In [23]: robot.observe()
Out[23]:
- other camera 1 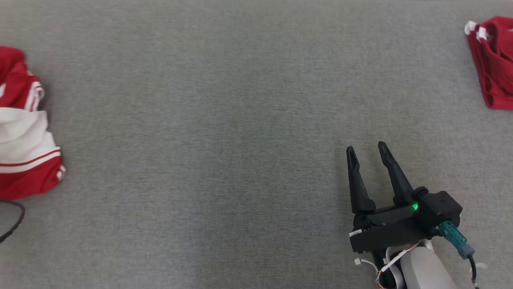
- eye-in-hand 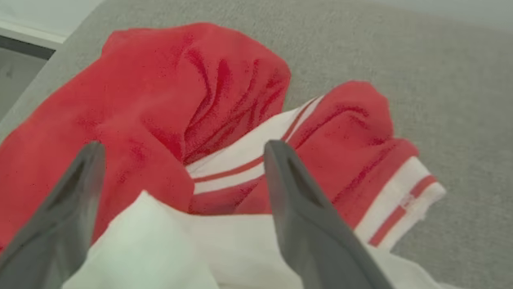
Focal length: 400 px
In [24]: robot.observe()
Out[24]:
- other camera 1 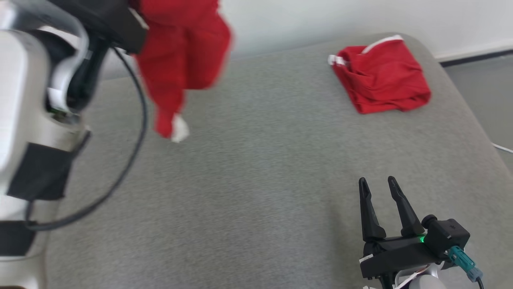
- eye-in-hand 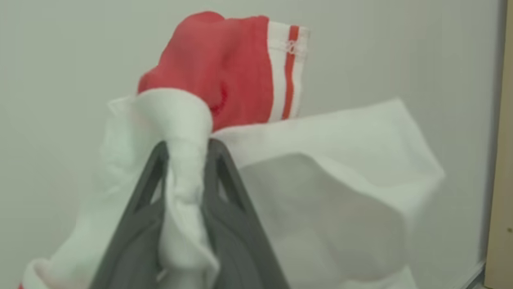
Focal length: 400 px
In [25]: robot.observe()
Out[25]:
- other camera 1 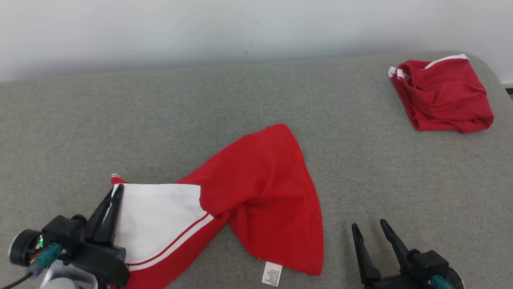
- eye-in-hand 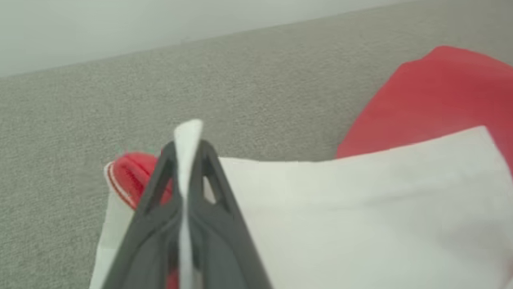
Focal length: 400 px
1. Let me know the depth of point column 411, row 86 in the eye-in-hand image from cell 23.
26.7 centimeters
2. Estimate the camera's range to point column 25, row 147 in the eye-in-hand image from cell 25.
24.0 centimeters
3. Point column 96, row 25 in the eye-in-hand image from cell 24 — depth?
37.9 centimeters
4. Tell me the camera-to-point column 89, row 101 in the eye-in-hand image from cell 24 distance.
38.7 centimeters
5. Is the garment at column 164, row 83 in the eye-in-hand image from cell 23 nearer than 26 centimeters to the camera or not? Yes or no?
Yes
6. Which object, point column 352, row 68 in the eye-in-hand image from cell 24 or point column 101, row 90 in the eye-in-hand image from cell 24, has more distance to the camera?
Point column 352, row 68 in the eye-in-hand image from cell 24
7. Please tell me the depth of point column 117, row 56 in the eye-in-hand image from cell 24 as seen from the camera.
40.0 centimeters
